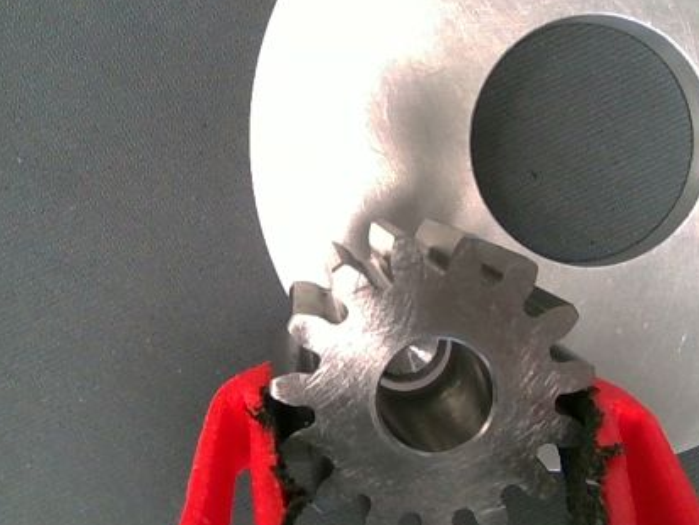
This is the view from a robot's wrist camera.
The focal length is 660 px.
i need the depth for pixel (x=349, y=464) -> 3 in
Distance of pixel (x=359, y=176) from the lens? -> 5 in
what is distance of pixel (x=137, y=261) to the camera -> 5 in
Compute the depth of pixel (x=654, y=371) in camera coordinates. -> 5 in
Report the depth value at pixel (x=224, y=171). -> 5 in
